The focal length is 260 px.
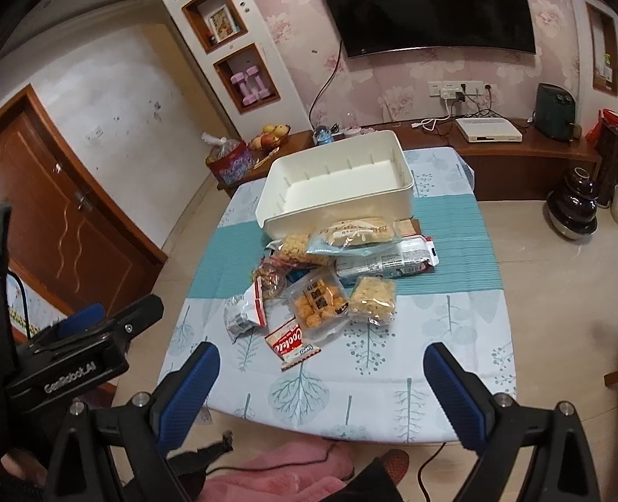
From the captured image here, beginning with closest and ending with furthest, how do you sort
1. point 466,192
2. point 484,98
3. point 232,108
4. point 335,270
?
1. point 335,270
2. point 466,192
3. point 484,98
4. point 232,108

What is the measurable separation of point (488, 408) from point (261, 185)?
79.6 centimetres

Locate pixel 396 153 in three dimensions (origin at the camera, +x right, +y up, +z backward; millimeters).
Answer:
(203, 236, -566)

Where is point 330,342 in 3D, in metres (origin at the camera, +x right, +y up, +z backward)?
(0.033, -0.142, -0.386)

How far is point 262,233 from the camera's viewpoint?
24.71 inches

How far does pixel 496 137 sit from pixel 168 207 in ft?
8.53

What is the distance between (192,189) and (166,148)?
543mm

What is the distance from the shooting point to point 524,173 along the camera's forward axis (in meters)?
0.99

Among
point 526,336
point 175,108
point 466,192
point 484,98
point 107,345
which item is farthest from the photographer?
point 175,108

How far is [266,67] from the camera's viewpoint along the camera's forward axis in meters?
1.18

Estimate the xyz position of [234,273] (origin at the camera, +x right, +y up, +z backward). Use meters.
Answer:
(-0.169, -0.051, -0.575)

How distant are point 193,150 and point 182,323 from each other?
2538 millimetres

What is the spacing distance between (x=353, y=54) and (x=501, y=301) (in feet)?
4.46

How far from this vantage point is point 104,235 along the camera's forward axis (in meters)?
1.68

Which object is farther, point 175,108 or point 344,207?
point 175,108

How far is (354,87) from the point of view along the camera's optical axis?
1284mm

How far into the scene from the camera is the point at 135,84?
1672 millimetres

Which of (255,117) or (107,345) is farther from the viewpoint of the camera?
(255,117)

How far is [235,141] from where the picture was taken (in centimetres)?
129.2

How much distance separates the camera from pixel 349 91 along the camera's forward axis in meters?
1.32

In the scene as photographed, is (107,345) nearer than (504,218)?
Yes

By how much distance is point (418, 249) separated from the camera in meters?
0.39

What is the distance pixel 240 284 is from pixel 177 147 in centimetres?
241.1
